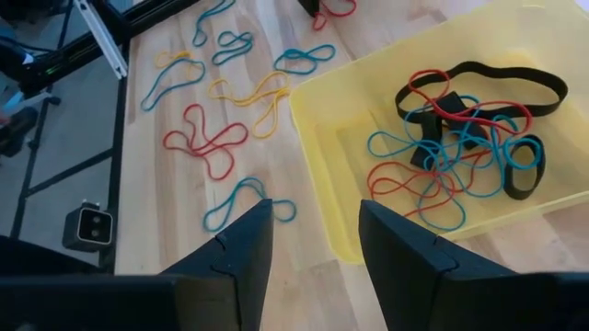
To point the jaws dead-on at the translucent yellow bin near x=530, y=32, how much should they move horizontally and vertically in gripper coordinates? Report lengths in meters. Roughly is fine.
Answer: Go 0.22 m to the right and 0.07 m up.
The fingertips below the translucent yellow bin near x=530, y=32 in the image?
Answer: Yes.
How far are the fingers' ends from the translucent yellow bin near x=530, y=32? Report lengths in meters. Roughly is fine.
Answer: I estimate 0.33 m.
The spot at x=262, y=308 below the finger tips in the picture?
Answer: Yes.
